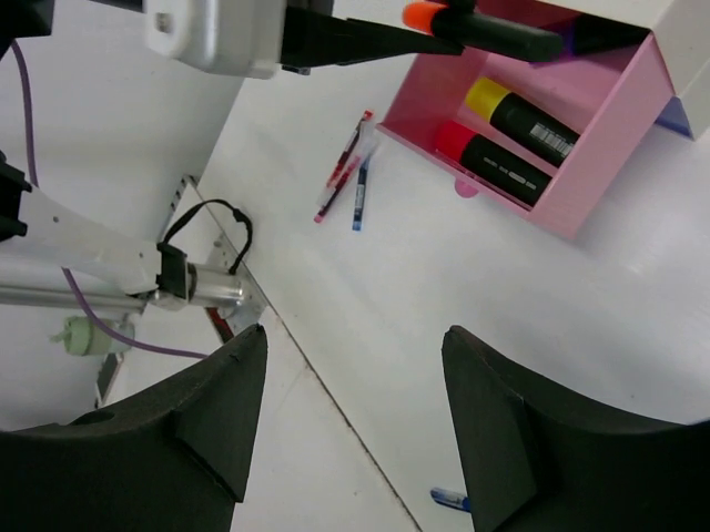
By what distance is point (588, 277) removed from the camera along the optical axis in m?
0.36

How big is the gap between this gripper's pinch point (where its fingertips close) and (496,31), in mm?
167

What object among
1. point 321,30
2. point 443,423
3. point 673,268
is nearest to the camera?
point 321,30

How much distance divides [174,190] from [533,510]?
99.9cm

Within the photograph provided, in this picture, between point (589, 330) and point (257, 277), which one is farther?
point (257, 277)

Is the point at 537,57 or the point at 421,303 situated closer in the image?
the point at 537,57

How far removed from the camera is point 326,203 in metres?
0.59

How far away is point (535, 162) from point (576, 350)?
0.16 m

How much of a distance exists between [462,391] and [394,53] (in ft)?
0.58

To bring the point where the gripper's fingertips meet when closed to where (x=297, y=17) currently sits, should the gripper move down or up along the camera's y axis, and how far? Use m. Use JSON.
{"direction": "up", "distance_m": 0.122}

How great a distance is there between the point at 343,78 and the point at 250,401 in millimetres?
578

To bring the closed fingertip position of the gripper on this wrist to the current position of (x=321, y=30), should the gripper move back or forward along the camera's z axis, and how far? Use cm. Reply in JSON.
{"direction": "forward", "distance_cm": 3.6}

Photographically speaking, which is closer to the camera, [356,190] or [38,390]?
[356,190]

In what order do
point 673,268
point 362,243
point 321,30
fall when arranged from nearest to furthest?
point 321,30 → point 673,268 → point 362,243

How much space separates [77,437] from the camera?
5.6 cm

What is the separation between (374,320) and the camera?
1.678 ft

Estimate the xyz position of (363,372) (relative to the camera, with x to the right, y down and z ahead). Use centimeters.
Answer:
(0.0, 11.9, 51.1)

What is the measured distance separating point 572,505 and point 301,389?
538 mm

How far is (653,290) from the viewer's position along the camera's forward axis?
325 mm

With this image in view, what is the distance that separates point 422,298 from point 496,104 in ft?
0.71

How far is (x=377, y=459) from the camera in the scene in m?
0.48

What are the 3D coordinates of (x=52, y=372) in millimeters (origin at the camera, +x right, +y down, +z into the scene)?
(-734, 240, 1021)

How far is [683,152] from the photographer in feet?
1.06

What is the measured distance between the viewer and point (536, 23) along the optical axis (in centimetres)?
31.1

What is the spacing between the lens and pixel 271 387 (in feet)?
2.02

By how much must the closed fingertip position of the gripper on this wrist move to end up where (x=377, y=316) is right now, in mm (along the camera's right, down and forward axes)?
(20, 31, 359)

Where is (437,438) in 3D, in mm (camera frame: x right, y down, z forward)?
(74, 166, 432)
